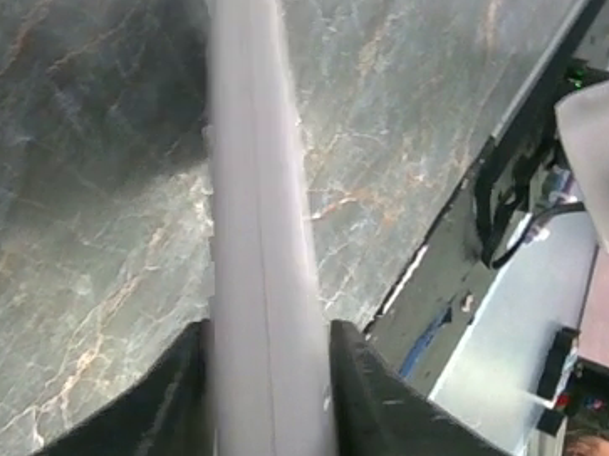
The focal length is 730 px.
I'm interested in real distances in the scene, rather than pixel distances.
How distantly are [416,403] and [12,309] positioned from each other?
0.318 ft

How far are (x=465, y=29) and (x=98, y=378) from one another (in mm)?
216

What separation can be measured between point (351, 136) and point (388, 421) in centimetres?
17.7

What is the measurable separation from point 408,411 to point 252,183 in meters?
0.049

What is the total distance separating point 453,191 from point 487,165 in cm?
3.5

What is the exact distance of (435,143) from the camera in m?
0.324

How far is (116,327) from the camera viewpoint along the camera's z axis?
0.607 ft

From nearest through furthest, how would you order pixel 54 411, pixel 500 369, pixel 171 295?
pixel 54 411, pixel 171 295, pixel 500 369

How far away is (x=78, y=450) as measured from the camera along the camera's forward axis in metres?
0.081

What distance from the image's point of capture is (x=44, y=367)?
6.61 inches

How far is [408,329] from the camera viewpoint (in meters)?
0.368

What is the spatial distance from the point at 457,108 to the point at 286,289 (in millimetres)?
243

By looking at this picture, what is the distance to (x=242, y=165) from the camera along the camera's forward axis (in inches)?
4.99

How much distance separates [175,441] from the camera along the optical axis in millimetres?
91

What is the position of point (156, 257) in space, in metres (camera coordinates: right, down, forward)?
(-0.039, 0.008, 0.190)

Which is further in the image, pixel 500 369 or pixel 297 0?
pixel 500 369

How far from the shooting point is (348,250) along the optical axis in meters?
0.285

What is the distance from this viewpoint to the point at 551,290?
642 mm

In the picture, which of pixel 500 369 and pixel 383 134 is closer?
pixel 383 134

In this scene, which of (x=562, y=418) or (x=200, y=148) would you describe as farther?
(x=562, y=418)

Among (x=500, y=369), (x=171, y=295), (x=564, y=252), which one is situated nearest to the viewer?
(x=171, y=295)

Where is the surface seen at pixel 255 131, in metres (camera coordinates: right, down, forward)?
(-0.009, -0.017, 0.132)

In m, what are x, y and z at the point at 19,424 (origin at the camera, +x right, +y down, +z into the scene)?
(-0.067, 0.046, 0.166)
